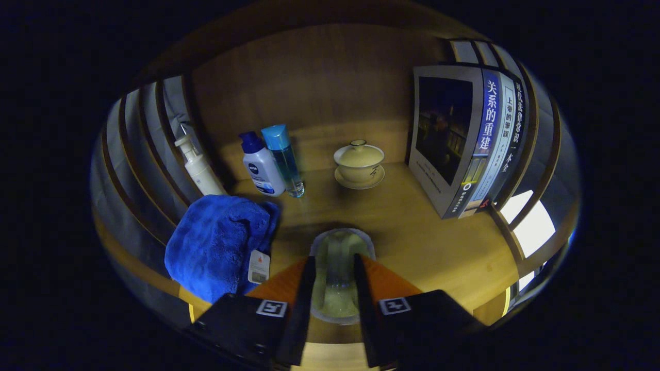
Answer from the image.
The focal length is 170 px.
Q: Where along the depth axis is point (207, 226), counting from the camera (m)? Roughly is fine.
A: 0.18 m
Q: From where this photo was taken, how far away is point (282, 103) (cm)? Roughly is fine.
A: 26 cm
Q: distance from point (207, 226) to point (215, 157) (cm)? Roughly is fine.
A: 25 cm
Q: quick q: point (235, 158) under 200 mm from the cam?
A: Nope
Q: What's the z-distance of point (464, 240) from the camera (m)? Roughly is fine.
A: 0.18 m
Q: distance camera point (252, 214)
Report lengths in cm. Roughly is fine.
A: 19 cm
